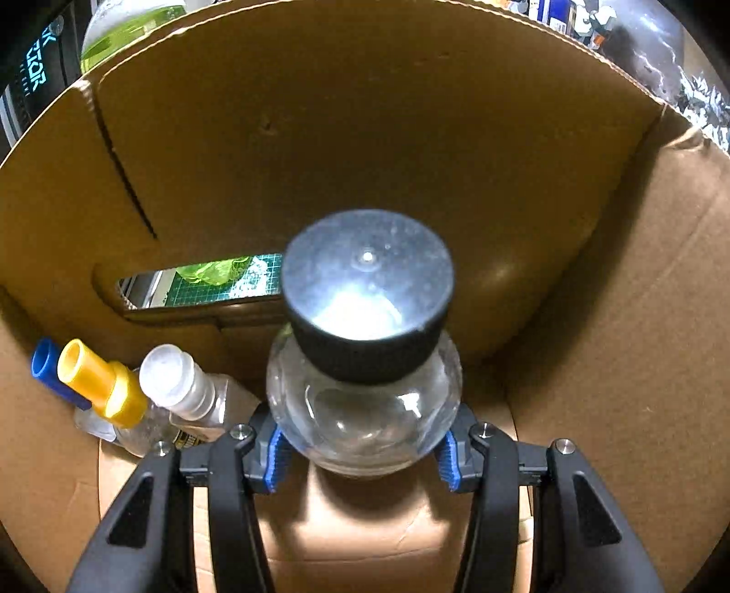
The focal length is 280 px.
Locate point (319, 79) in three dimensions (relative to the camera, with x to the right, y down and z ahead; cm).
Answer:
(-0.8, -3.9, 3.6)

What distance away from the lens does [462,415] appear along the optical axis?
8.6 centimetres

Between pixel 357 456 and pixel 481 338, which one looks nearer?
pixel 357 456

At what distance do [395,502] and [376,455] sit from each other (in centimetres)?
7.9

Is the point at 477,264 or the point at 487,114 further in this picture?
the point at 477,264

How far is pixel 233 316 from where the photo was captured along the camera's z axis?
0.089 metres

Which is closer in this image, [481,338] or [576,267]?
[576,267]

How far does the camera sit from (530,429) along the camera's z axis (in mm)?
107

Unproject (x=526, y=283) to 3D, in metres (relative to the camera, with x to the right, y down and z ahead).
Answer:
(0.059, -0.008, 0.091)

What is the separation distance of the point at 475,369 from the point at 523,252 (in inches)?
3.44

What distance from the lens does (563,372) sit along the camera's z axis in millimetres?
87

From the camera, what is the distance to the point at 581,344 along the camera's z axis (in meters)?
0.077

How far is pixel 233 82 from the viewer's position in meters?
0.034

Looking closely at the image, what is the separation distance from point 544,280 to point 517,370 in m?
0.052

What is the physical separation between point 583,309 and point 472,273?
44 millimetres

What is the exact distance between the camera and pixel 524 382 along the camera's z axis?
115 millimetres

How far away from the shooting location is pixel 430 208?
0.203ft

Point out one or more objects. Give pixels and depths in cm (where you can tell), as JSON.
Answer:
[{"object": "clear glass bottle", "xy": [365, 410]}, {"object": "cardboard box", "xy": [410, 137], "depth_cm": 4.8}]
